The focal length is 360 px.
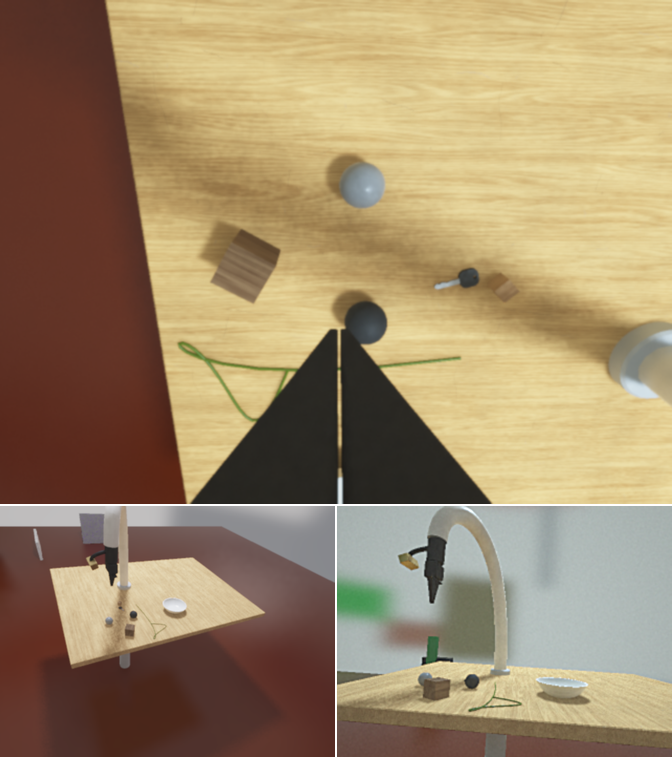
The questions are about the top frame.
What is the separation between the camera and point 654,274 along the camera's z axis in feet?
1.25

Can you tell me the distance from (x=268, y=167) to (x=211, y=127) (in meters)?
0.06

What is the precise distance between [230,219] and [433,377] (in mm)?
282

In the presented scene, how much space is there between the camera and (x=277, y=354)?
39.1cm

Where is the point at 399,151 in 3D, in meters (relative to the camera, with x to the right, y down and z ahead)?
(0.057, -0.090, 0.325)

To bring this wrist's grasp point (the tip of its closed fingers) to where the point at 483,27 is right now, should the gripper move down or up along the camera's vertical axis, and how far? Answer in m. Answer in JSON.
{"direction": "up", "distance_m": 0.211}

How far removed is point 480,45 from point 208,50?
0.729ft

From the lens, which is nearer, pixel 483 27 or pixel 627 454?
pixel 483 27

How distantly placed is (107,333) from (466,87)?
4.596ft

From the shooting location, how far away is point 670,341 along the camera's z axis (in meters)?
0.39

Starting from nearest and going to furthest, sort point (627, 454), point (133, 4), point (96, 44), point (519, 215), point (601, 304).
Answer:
point (133, 4), point (519, 215), point (601, 304), point (627, 454), point (96, 44)

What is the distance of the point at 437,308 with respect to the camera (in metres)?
0.38

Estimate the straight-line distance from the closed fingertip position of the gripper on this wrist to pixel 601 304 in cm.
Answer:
39.5

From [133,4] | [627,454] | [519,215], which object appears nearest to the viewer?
[133,4]

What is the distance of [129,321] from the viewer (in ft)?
4.15

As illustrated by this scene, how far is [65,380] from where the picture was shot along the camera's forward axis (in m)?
1.33

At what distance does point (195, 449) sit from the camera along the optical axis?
16.95 inches

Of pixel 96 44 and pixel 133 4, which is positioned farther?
pixel 96 44

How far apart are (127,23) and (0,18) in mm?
1072

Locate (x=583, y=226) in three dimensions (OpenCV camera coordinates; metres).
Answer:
(0.244, -0.025, 0.357)

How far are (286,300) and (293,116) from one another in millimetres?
176

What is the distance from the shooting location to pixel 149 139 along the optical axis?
1.023 feet

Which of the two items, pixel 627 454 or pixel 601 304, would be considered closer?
pixel 601 304

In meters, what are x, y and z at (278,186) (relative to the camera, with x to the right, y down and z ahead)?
(-0.052, -0.060, 0.330)

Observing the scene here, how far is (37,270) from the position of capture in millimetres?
1186

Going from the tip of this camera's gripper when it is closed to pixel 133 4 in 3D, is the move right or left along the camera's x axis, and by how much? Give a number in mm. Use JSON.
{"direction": "left", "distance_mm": 157}

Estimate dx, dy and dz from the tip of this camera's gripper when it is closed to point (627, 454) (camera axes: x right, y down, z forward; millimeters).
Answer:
(375, 234, 352)
